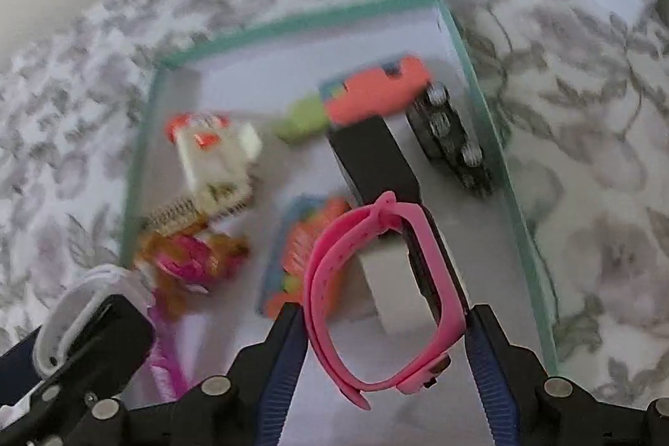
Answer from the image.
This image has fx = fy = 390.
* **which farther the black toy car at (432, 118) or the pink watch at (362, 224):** the black toy car
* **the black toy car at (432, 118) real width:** 2.5 cm
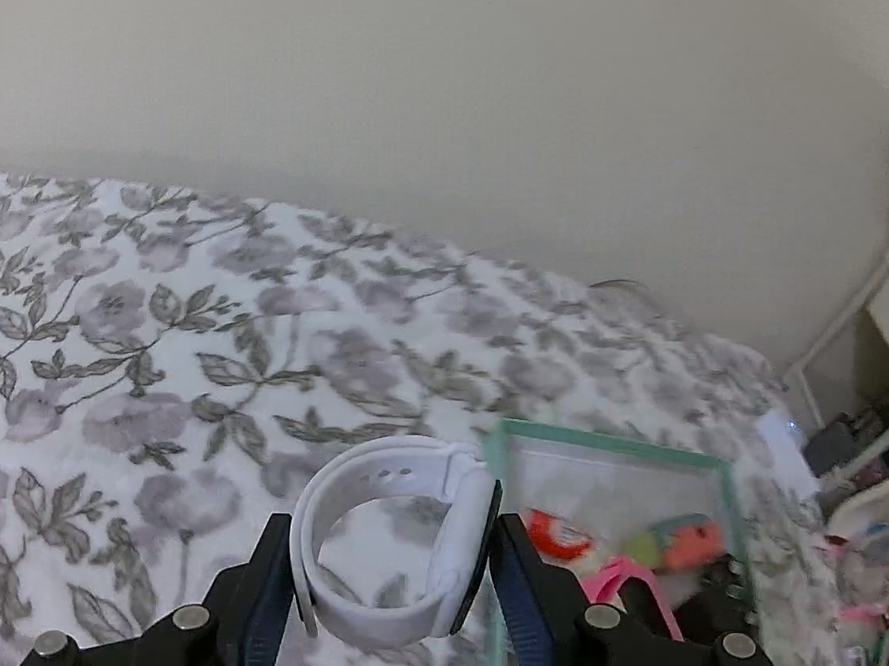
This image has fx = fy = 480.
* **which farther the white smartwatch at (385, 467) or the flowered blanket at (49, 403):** the flowered blanket
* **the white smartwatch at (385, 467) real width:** 4.6 cm
